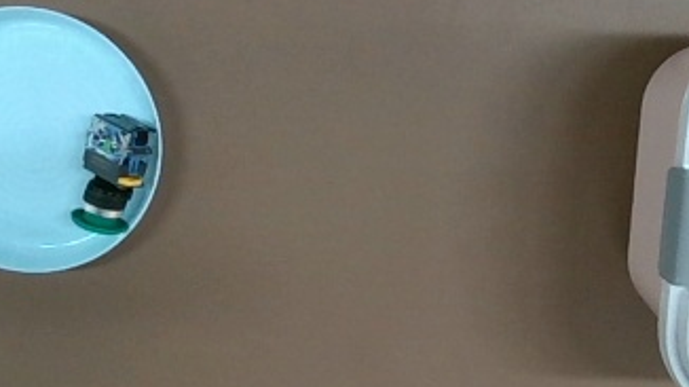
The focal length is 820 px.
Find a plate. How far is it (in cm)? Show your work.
Pixel: (3, 94)
Endpoints: (26, 7), (26, 271)
Span in the image = 271 - 7 = 264 px
Physical span ≈ 18.4 cm
Depth = focal length × physical span / span in the image = 820 × 18.4 / 264 = 57.2 cm
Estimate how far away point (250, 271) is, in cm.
59.8
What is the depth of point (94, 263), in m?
0.595
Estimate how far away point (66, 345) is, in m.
0.607
